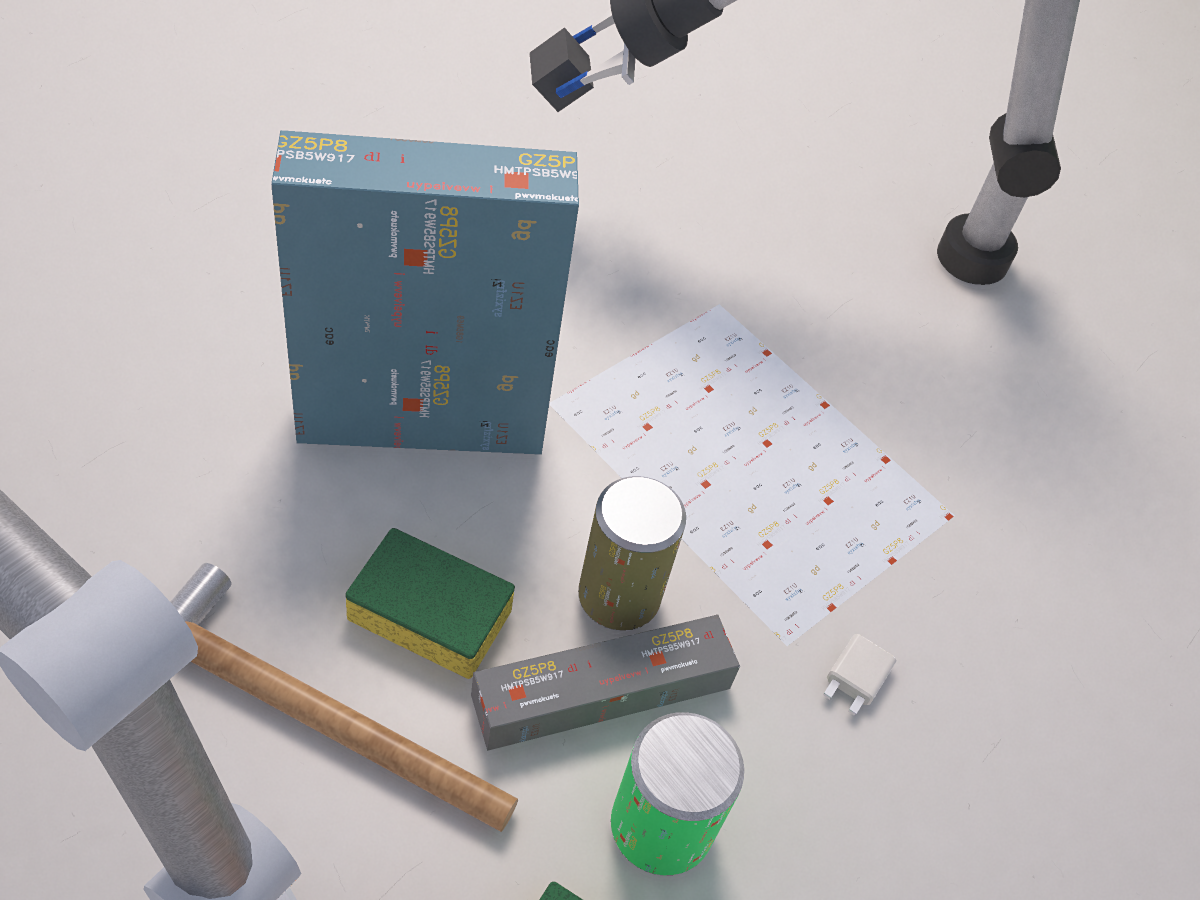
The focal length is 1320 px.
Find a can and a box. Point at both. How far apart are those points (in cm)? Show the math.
Can: at (630, 552), depth ≈ 93.2 cm
Box: at (422, 289), depth ≈ 95.1 cm
Gap in the image plane ≈ 24.0 cm
Depth gap = 95.1 - 93.2 = 1.9 cm
Straight-line distance = sqrt(gap in the image plane^2 + depth gap^2) = sqrt(24.0^2 + 1.9^2) = 24.1 cm
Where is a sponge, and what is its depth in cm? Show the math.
Position in the image: (430, 602)
Edges: (363, 569), (496, 634)
Size in pixels = sqrt((496 - 363)^2 + (634 - 569)^2) = 148 px
True size ≈ 11.2 cm
Depth = focal length * true size / size in pixels = 1320 * 11.2 / 148 = 99.9 cm
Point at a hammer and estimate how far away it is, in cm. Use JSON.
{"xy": [332, 711], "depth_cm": 92.9}
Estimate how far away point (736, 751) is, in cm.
85.7
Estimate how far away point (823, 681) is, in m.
1.021
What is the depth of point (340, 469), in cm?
108.3
